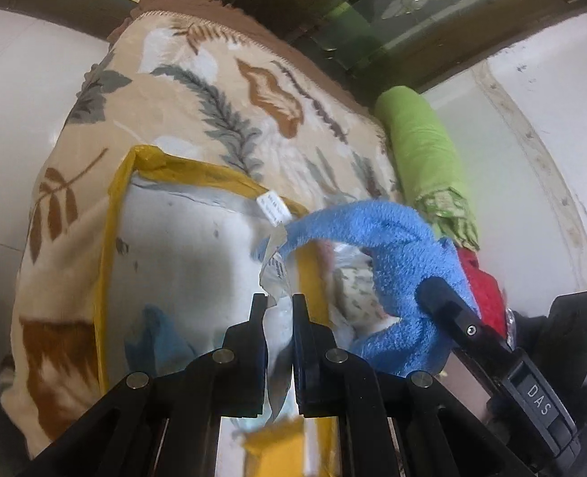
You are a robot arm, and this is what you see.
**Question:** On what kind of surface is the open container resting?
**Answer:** A leaf-patterned fabric

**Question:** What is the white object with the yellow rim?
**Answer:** An open box

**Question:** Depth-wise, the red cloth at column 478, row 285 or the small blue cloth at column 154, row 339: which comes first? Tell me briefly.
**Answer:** The small blue cloth, by the look of it.

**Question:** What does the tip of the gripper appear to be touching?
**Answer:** A fuzzy blue cloth

